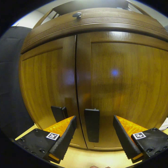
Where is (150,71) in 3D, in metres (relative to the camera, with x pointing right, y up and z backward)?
(0.124, 0.029, -0.099)

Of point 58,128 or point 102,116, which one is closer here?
point 58,128

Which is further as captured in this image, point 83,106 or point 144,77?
point 83,106

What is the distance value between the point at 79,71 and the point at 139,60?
0.116 m

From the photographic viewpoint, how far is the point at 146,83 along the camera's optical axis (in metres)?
0.107

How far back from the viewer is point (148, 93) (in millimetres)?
110

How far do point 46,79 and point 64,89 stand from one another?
0.186 feet

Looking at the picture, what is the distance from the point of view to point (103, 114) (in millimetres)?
150

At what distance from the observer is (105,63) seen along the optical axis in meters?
0.123

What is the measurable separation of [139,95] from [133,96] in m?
0.013

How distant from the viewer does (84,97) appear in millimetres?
152

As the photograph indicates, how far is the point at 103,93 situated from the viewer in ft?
0.453

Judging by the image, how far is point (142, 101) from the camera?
11.8cm

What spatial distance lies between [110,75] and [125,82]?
0.103ft

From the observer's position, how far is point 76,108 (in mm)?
165

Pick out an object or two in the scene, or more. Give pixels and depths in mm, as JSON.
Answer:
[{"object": "cabinet doors", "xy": [114, 72], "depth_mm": 123}]

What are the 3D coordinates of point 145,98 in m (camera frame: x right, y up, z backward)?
(0.127, -0.035, -0.114)
